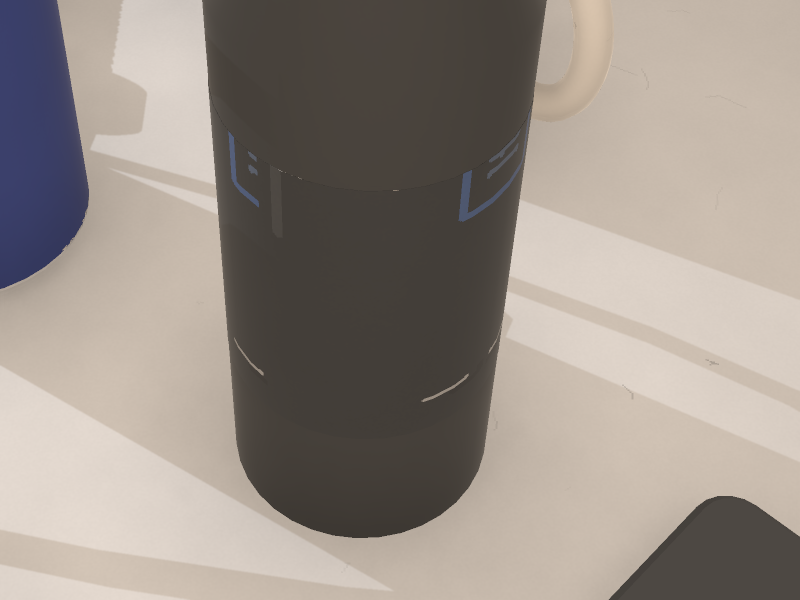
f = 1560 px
pixel (252,473) distance from viewpoint: 36.2 cm
Distance (pixel (224,399), pixel (171,158)): 8.4 cm
measured depth of pixel (231,31): 25.7 cm
farther of pixel (171,158) and pixel (511,248): pixel (171,158)
pixel (334,453) depth estimate: 33.2 cm
pixel (377,272) or pixel (224,399) nearer camera: pixel (377,272)
